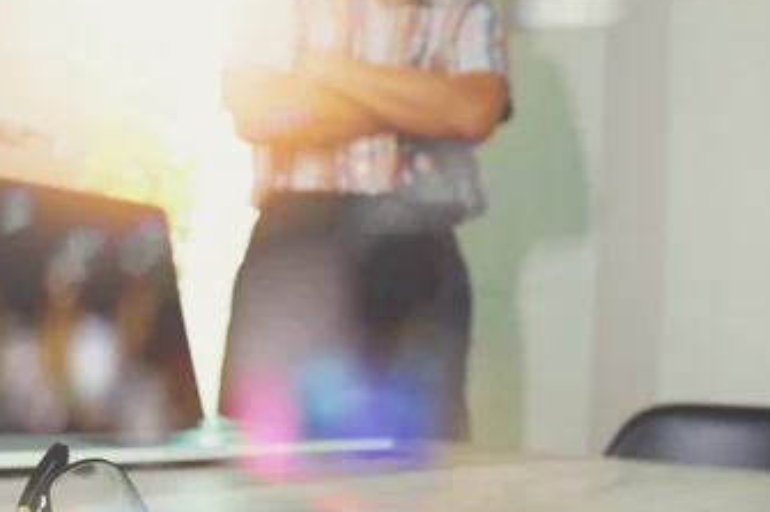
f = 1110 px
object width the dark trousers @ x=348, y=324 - 0.40 meters
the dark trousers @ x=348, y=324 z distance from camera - 1.87 meters
